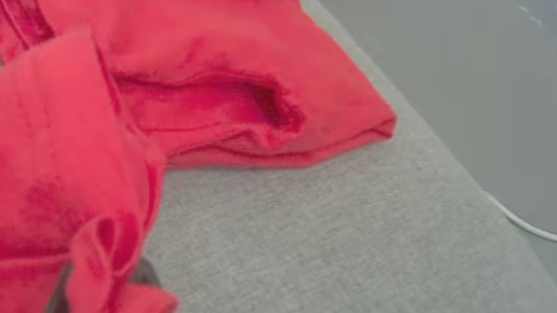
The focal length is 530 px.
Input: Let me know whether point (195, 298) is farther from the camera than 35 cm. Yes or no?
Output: no
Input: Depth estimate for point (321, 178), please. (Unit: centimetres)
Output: about 24.4 cm
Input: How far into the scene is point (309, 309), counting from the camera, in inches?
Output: about 8.0 in
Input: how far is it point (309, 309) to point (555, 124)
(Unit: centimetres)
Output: about 81.4 cm
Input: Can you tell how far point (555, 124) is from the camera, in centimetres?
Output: about 92.0 cm
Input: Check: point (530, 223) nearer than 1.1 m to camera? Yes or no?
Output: yes
